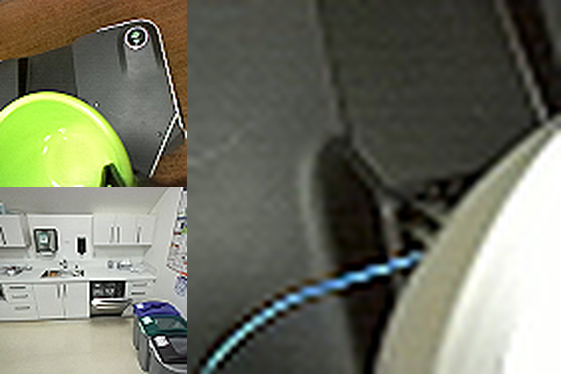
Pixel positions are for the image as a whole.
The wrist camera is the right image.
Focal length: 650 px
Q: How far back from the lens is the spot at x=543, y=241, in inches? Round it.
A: 5 inches
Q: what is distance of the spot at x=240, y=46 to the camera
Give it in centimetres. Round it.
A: 44 centimetres
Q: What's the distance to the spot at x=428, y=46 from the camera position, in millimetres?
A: 543 millimetres
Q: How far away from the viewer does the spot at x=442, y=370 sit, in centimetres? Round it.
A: 12 centimetres
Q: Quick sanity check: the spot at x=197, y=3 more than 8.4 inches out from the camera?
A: yes
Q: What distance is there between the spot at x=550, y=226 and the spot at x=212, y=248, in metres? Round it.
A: 0.31 metres
